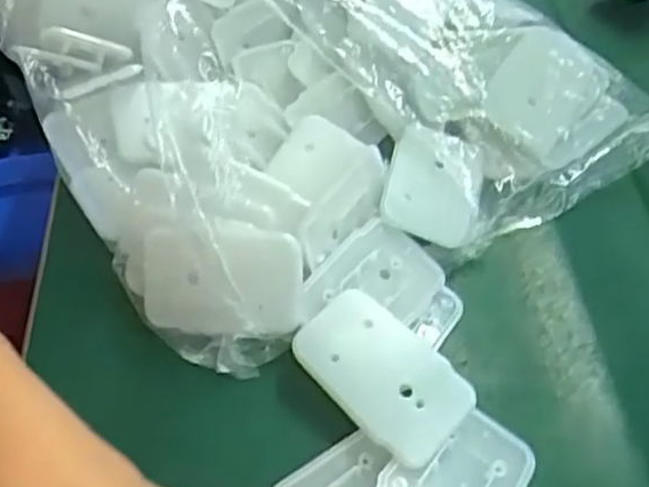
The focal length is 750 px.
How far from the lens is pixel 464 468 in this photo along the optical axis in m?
0.29

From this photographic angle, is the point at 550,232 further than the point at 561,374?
Yes

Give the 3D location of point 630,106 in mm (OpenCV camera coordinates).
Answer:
(158, -71, 389)

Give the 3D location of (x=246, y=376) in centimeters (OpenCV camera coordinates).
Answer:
(-3.3, 5.5, 31.3)

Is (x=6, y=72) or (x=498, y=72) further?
(x=6, y=72)

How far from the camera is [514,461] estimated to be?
0.30 m

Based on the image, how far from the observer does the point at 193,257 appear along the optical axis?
308 millimetres

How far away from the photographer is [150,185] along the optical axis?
0.33m

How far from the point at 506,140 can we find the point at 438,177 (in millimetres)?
38

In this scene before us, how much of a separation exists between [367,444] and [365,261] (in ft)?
0.26

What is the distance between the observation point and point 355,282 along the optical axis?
323mm

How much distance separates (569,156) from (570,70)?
0.04 m

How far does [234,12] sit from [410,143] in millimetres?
116

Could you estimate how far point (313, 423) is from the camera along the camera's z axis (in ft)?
0.99

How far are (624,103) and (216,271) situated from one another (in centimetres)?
23.2

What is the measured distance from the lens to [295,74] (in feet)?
1.29

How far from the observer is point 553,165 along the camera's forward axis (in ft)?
1.22

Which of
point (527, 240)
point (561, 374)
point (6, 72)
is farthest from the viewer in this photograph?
point (6, 72)

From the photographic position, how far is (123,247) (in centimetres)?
32.9

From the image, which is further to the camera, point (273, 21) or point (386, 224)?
point (273, 21)

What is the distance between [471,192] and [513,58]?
0.251ft

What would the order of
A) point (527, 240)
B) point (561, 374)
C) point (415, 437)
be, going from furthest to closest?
point (527, 240), point (561, 374), point (415, 437)

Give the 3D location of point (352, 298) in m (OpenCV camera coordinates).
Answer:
(0.011, 0.023, 0.316)
